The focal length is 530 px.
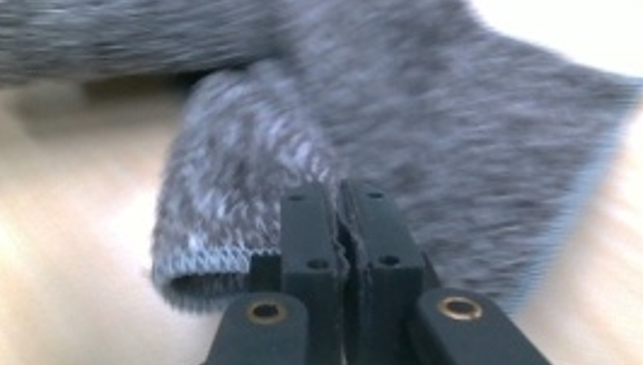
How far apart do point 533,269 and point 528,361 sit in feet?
0.341

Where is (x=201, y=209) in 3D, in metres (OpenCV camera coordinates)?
(-0.031, 0.007, 0.135)

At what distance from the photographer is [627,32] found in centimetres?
23.4

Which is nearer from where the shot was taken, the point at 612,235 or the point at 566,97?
the point at 612,235

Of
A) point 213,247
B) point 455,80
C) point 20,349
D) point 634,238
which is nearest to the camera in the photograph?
point 213,247

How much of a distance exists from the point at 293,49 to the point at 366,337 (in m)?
0.128

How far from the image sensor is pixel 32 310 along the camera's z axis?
0.159 metres

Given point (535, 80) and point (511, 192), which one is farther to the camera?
point (535, 80)

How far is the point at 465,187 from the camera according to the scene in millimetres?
172

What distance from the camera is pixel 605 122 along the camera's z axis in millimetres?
197

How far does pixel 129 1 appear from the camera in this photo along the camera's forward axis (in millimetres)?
185

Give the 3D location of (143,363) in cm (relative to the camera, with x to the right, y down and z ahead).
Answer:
(-5.2, 5.3, 14.9)

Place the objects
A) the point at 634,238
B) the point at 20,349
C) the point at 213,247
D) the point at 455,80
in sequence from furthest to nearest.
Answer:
1. the point at 455,80
2. the point at 634,238
3. the point at 20,349
4. the point at 213,247

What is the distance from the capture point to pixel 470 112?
192mm

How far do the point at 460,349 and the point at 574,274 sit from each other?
0.121 metres

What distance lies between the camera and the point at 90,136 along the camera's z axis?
0.200 meters

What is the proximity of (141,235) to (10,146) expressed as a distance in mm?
72

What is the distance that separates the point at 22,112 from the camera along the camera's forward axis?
0.685 feet

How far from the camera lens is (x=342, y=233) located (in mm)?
97

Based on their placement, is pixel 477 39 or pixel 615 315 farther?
pixel 477 39

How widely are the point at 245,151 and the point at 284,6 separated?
0.066 meters

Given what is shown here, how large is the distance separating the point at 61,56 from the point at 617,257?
0.200m

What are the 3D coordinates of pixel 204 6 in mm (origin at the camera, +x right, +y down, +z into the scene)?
(-43, -64, 189)
